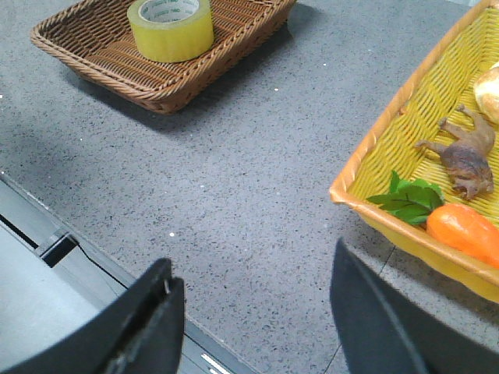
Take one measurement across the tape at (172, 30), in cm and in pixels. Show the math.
True size ~ 10.6 cm
Edge pixels: (132, 31), (213, 31)
Apparent size = 213 - 132 = 81 px
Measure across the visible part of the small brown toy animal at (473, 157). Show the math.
True size ~ 7.3 cm
Edge pixels: (440, 121), (492, 179)
Apparent size = sqrt((492 - 440)**2 + (179 - 121)**2) = 78 px
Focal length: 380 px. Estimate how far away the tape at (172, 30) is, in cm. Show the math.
Depth = focal length * true size / apparent size = 380 * 10.6 / 81 = 49.7 cm
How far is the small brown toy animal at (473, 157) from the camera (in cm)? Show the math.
Depth = focal length * true size / apparent size = 380 * 7.3 / 78 = 35.6 cm
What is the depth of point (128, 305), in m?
0.085
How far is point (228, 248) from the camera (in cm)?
35.6
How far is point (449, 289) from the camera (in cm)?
32.2
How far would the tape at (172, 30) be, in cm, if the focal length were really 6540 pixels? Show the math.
Depth = focal length * true size / apparent size = 6540 * 10.6 / 81 = 855.9 cm
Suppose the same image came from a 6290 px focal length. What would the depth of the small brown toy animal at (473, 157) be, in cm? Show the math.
Depth = focal length * true size / apparent size = 6290 * 7.3 / 78 = 588.7 cm
